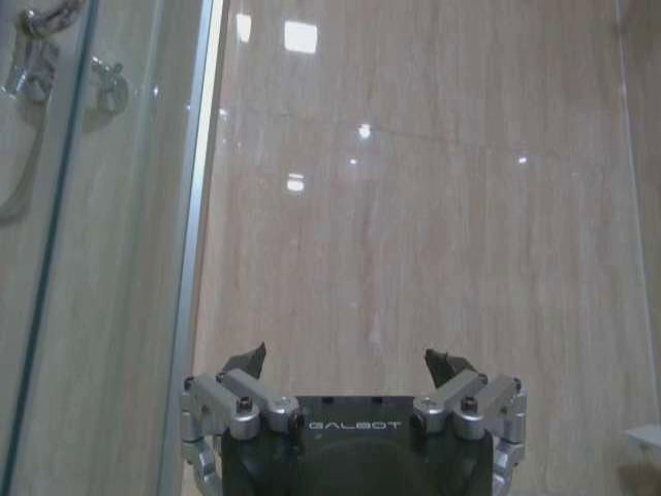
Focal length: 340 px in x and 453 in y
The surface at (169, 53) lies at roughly 73.4 centimeters from the camera.
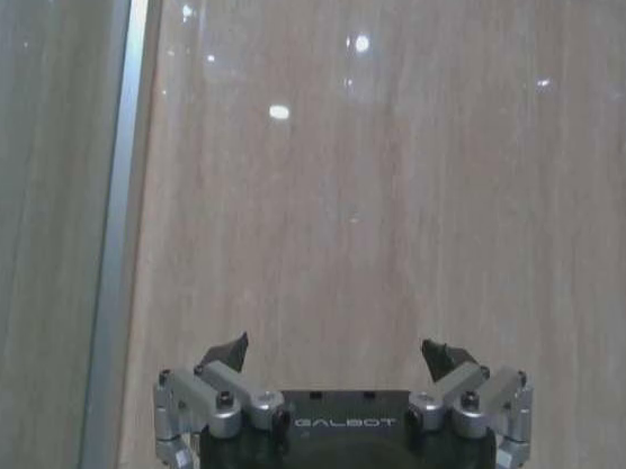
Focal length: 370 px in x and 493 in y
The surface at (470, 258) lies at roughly 54.0 centimeters from the camera.
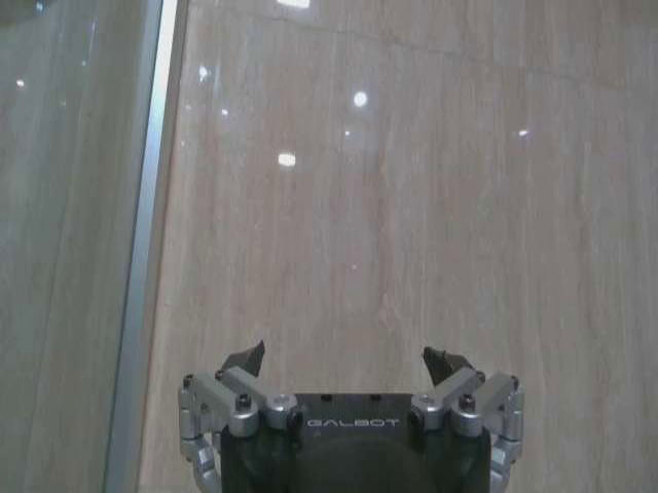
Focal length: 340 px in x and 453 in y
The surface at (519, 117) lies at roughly 64.2 centimeters from the camera.
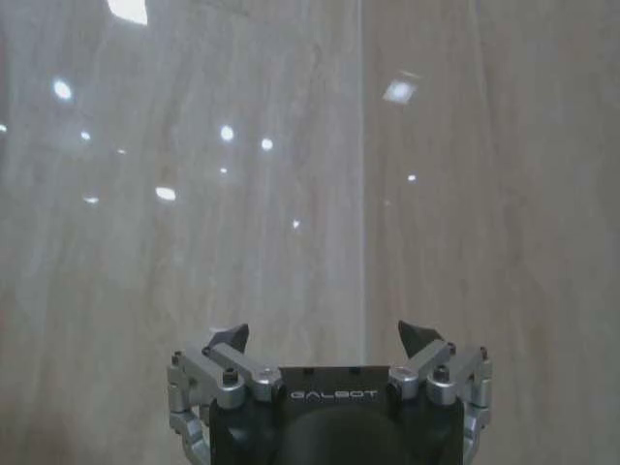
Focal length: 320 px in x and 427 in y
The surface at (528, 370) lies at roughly 23.0 centimeters from the camera.
